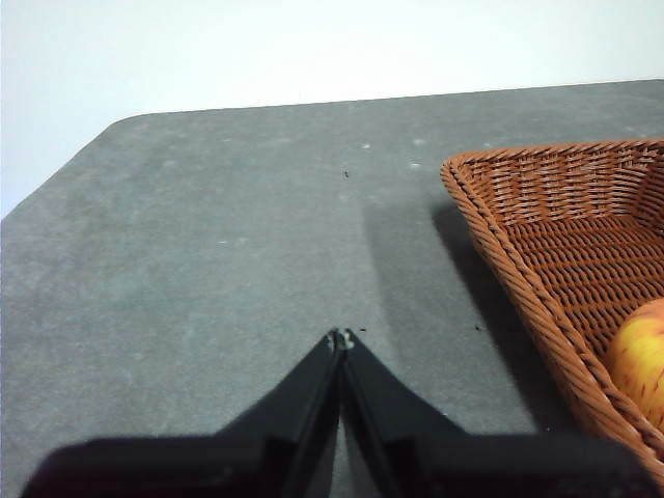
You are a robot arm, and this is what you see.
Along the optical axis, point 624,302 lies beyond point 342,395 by 180 millimeters.
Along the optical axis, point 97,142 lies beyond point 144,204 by 169 millimeters.
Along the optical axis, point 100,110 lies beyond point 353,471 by 616 millimeters.
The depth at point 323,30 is 687 millimeters.
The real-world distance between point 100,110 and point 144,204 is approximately 347 millimeters.
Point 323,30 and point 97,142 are 353 millimeters apart.
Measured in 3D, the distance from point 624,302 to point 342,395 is 251 millimeters.
